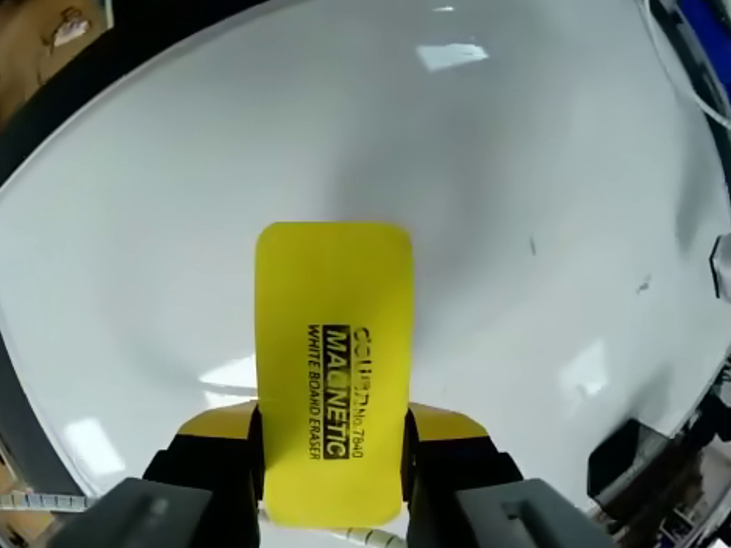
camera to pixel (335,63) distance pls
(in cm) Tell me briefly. 18.4 centimeters from the camera.
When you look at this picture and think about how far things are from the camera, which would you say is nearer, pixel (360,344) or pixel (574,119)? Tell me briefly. Pixel (360,344), I think.
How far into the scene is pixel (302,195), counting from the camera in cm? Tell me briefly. About 18.8 centimeters.
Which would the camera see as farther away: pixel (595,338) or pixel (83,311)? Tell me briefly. Pixel (595,338) is deeper.
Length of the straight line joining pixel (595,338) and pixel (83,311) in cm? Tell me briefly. About 39.6 centimeters.
